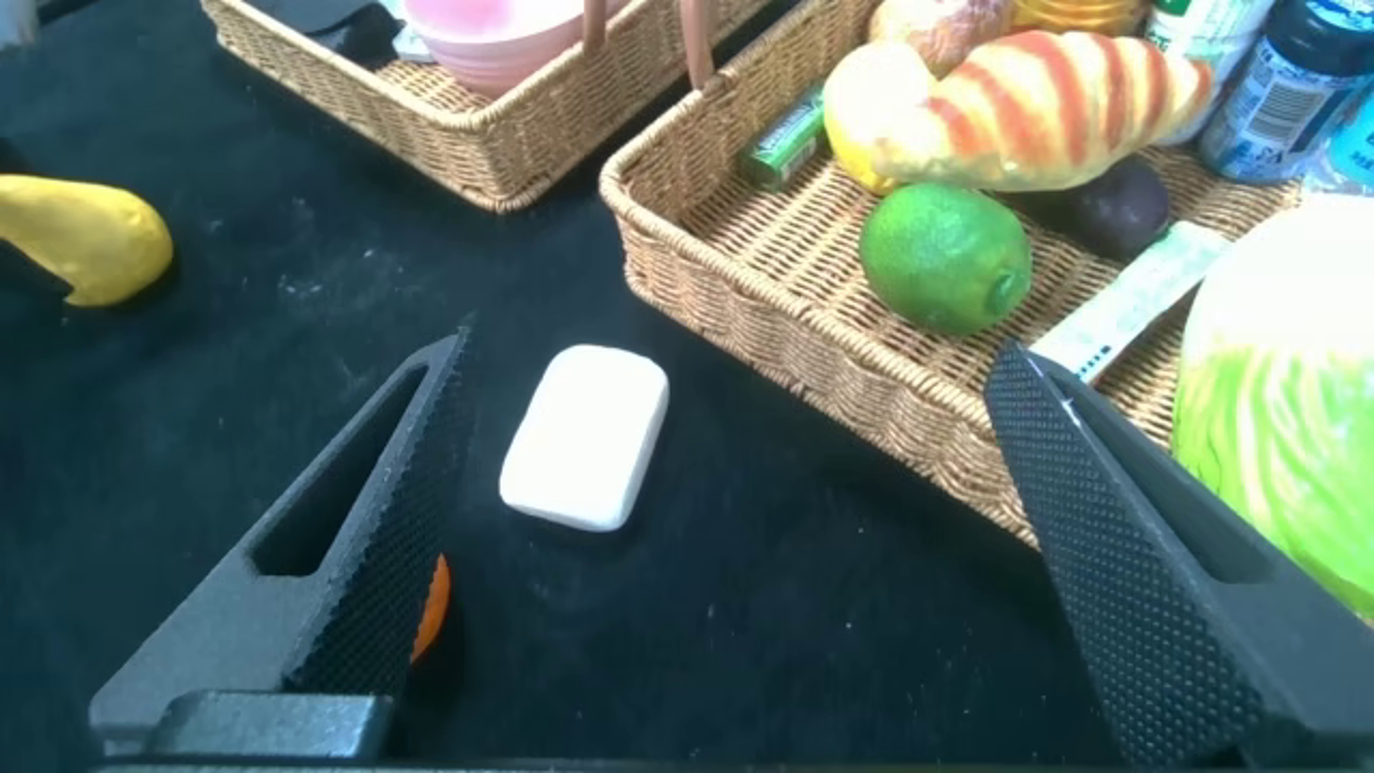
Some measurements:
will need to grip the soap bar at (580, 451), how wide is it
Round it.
Around 0.06 meters.

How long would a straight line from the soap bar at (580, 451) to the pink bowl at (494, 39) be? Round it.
Around 0.26 meters.

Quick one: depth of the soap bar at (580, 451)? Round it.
Around 0.31 meters.

